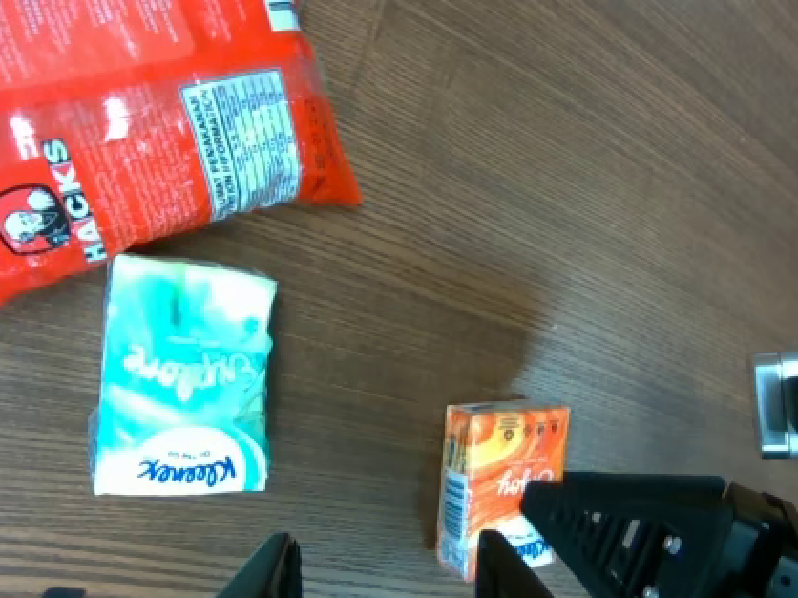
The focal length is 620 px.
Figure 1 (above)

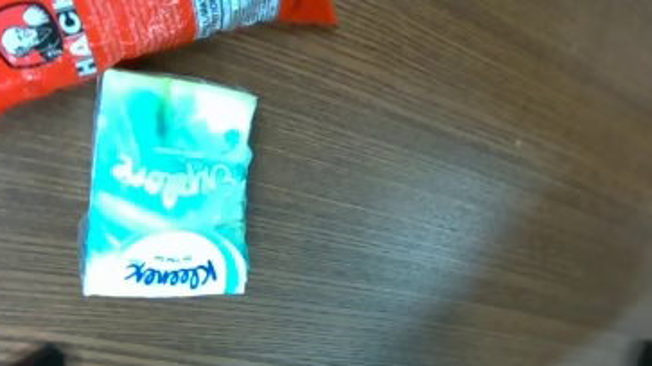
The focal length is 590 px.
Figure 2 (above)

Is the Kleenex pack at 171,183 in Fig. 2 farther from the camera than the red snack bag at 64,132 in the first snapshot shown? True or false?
true

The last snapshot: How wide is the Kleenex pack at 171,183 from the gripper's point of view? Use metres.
0.051 m

